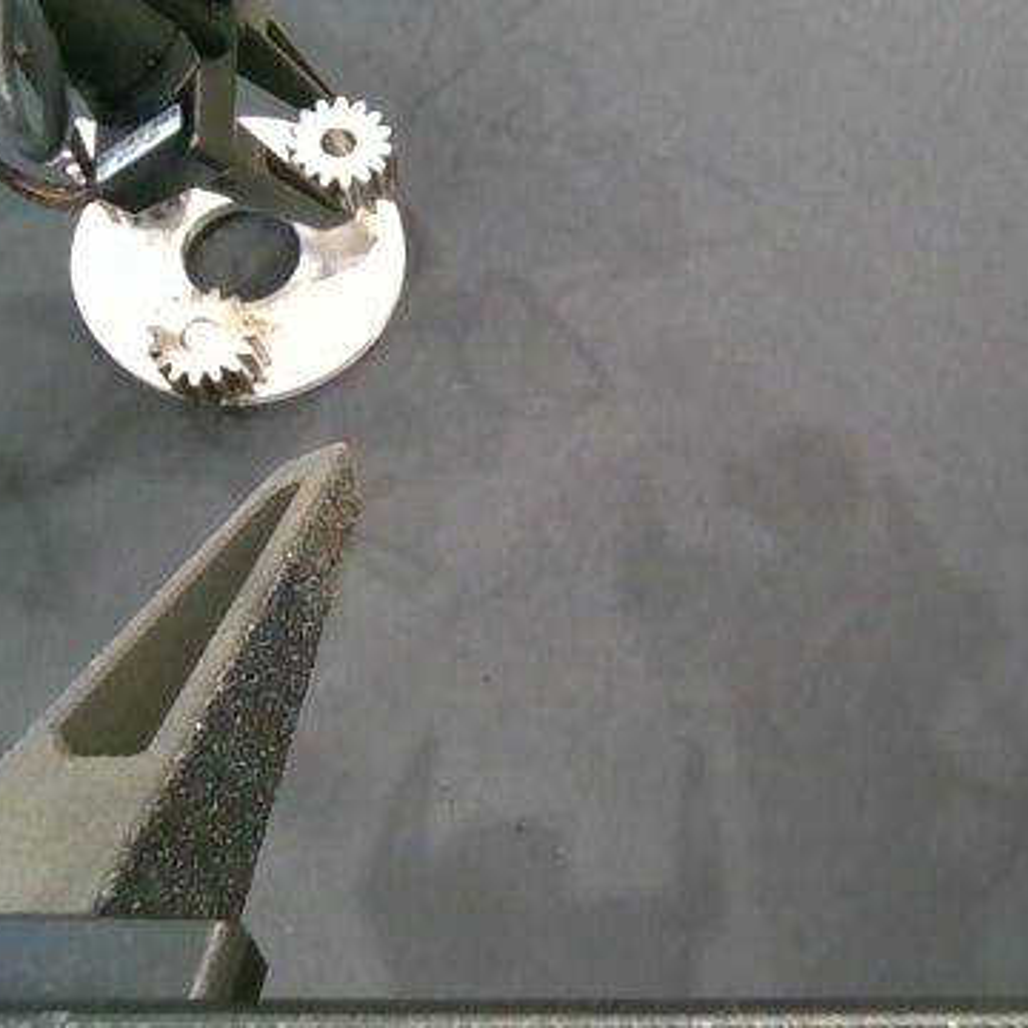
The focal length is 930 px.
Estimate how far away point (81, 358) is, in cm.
38.7
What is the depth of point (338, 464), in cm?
11.8
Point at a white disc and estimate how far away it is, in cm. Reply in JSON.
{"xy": [326, 312], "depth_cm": 39.6}
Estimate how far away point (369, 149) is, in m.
0.376
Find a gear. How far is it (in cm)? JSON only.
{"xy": [341, 147], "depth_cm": 38.0}
